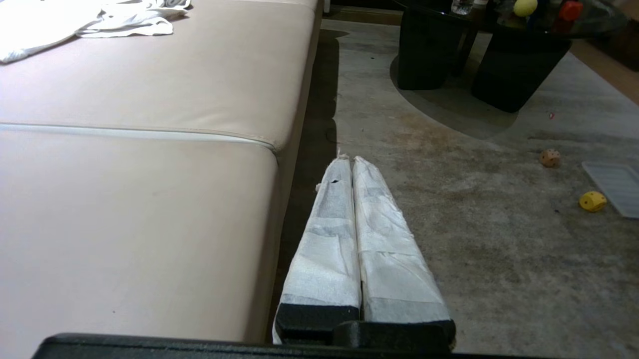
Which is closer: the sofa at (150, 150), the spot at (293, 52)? sofa at (150, 150)
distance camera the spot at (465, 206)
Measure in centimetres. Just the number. 103.7
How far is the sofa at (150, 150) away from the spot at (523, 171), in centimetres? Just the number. 121.6
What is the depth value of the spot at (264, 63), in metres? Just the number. 0.697
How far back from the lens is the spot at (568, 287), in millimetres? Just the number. 848
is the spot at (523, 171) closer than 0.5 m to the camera Nope
